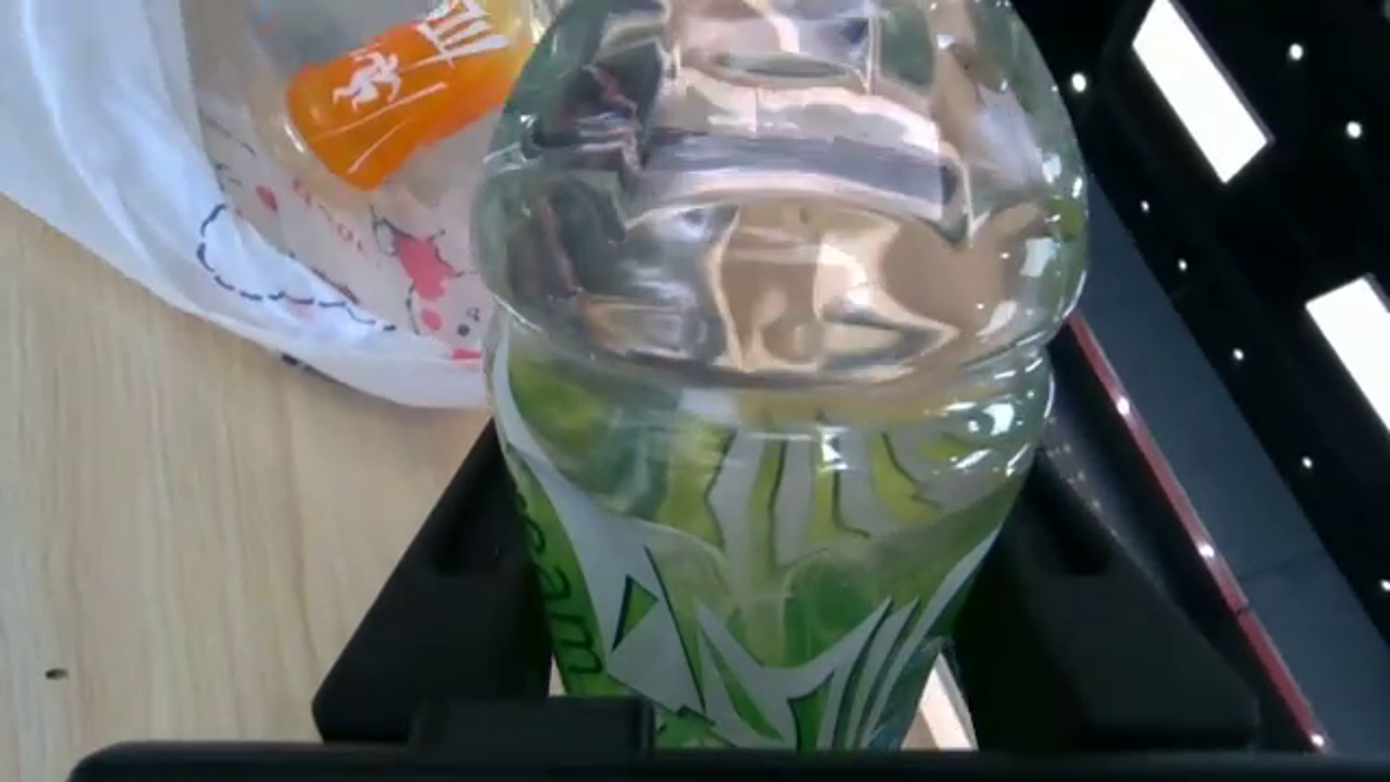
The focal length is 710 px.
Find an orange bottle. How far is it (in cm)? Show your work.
Pixel: (387, 98)
Edges: (303, 145), (530, 35)
Apparent size = √((530 - 303)² + (145 - 35)²) = 252 px
True size ≈ 13.2 cm
Distance from the camera = focal length · true size / apparent size = 710 · 13.2 / 252 = 37.2 cm
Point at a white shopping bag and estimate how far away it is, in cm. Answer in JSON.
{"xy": [137, 166], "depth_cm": 25.9}
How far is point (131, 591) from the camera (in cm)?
21.2
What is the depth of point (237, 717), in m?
0.223
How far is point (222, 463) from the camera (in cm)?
25.9
